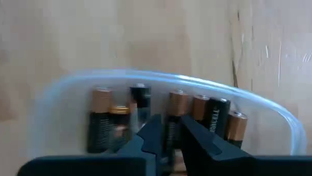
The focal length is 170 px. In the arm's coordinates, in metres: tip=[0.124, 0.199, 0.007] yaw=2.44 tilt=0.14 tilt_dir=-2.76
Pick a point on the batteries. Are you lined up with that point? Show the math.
Batteries: at (102, 121)
Going straight down, the gripper lands at: (174, 121)
Gap right in the image ≈ -0.044 m
Gap up in the image ≈ 0.003 m
Image right, in the arm's axes = (cos(yaw), sin(yaw)) = (cos(2.44), sin(2.44)) = (-0.764, 0.645)
Image up, in the arm's axes = (-sin(yaw), cos(yaw)) = (-0.645, -0.764)
Move = gap right · image right + gap up · image up = -0.044 · (-0.764, 0.645) + 0.003 · (-0.645, -0.764) = (0.032, -0.031) m
Goal = tip + move = (0.124, 0.199) + (0.032, -0.031) = (0.156, 0.168) m
Distance to move = √(0.032² + (-0.031)²) = 0.045 m
Lined up (within 0.02 m)? 0.045 ≥ 0.02, so no
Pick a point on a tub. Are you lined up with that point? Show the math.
Tub: at (264, 106)
Going straight down, the gripper lands at: (174, 121)
Gap right in the image ≈ 0.069 m
Gap up in the image ≈ 0.006 m
Image right, in the arm's axes = (cos(yaw), sin(yaw)) = (cos(2.44), sin(2.44)) = (-0.764, 0.645)
Image up, in the arm's axes = (-sin(yaw), cos(yaw)) = (-0.645, -0.764)
Move = gap right · image right + gap up · image up = 0.069 · (-0.764, 0.645) + 0.006 · (-0.645, -0.764) = (-0.057, 0.040) m
Goal = tip + move = (0.124, 0.199) + (-0.057, 0.040) = (0.067, 0.239) m
Distance to move = √((-0.057)² + 0.040²) = 0.070 m
Lined up (within 0.02 m)? 0.070 ≥ 0.02, so no
